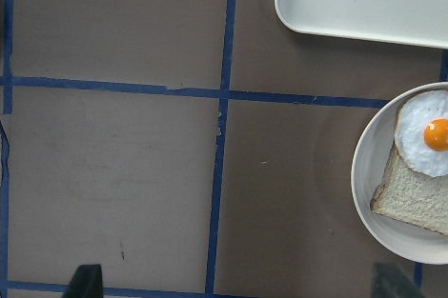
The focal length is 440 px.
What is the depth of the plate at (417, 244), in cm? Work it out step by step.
Physical span ≈ 19.4 cm
Edges: (426, 85), (426, 263)
Span in the image = 263 − 85 = 178 px
Distance = focal length × physical span ÷ span in the image = 440 × 19.4 ÷ 178 = 48.0 cm
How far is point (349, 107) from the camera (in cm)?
49.0
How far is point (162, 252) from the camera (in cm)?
51.0
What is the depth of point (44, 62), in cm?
48.7
